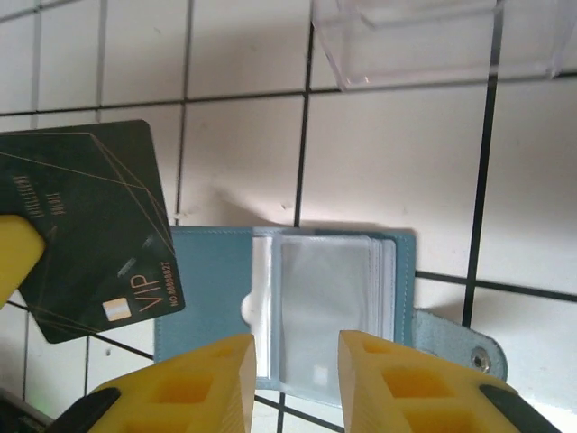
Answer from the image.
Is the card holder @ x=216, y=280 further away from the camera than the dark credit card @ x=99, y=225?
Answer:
yes
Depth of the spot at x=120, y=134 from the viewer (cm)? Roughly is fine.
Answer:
Close to 11 cm.
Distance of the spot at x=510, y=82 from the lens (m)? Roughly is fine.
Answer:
The camera is 0.17 m from the spot at x=510, y=82.
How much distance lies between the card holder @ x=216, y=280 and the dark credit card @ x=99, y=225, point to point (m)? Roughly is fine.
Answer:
I get 0.11 m.
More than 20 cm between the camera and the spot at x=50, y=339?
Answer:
no
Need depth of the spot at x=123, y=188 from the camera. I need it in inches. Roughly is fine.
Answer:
The depth is 5 in.
